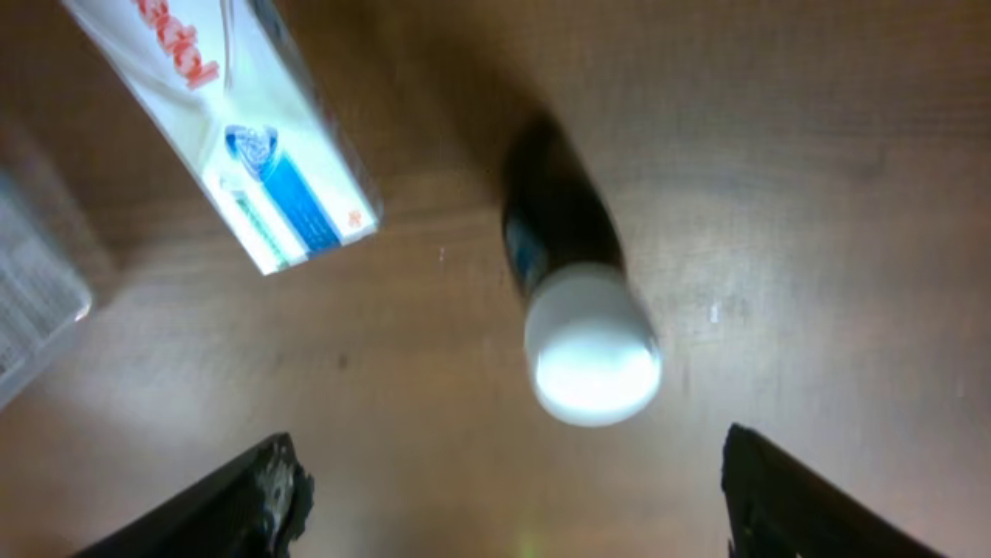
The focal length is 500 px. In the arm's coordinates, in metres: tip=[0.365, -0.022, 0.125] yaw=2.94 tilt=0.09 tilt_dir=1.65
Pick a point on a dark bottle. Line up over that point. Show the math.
Dark bottle: at (593, 354)
Going straight down, the gripper lands at: (484, 205)
Offset right in the picture ≈ 0.022 m
Offset up in the picture ≈ 0.011 m, ignoring height (the point only appears below the landing spot because of the viewpoint)
Picture right, in the arm's axes = (cos(yaw), sin(yaw)) = (cos(2.94), sin(2.94)) = (-0.980, 0.200)
Picture up, in the arm's axes = (-sin(yaw), cos(yaw)) = (-0.200, -0.980)
Move = offset right * picture right + offset up * picture up = 0.022 * (-0.980, 0.200) + 0.011 * (-0.200, -0.980) = (-0.024, -0.006) m
Target = tip + move = (0.365, -0.022) + (-0.024, -0.006) = (0.341, -0.028) m
Length of the move = sqrt((-0.024)^2 + (-0.006)^2) = 0.025 m
Lined up already (within 0.02 m)? 0.025 >= 0.02, so no
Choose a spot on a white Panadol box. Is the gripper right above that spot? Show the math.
White Panadol box: at (202, 53)
Going straight down, the gripper lands at: (484, 205)
Offset right in the picture ≈ -0.086 m
Offset up in the picture ≈ 0.061 m
Picture right, in the arm's axes = (cos(yaw), sin(yaw)) = (cos(2.94), sin(2.94)) = (-0.980, 0.200)
Picture up, in the arm's axes = (-sin(yaw), cos(yaw)) = (-0.200, -0.980)
Move = offset right * picture right + offset up * picture up = -0.086 * (-0.980, 0.200) + 0.061 * (-0.200, -0.980) = (0.072, -0.077) m
Target = tip + move = (0.365, -0.022) + (0.072, -0.077) = (0.437, -0.099) m
Length of the move = sqrt(0.072^2 + (-0.077)^2) = 0.105 m
Lined up (within 0.02 m)? 0.105 >= 0.02, so no
